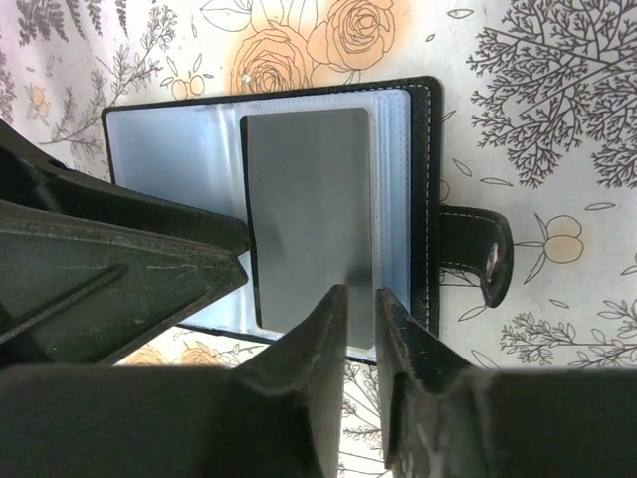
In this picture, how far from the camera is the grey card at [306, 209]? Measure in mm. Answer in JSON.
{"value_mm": 162}
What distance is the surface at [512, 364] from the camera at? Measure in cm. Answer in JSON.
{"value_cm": 13.9}
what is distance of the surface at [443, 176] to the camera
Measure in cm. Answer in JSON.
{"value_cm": 14.1}
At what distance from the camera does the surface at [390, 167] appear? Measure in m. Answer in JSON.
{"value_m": 0.142}
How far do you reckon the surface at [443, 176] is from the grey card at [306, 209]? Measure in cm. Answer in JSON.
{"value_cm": 5.2}
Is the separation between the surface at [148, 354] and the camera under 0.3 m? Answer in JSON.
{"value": true}
